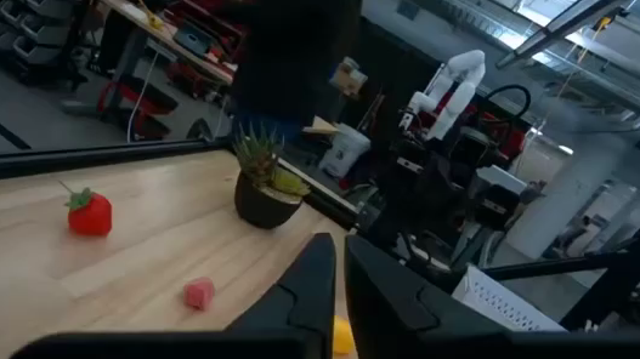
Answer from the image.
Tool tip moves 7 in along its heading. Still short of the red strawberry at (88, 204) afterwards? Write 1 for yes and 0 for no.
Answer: 1
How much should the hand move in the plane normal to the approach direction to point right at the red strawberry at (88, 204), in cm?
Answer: left: 20.5; down: 7.9
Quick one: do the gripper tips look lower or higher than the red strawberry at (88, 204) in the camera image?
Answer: lower
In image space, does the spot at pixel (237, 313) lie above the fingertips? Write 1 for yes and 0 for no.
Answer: 0
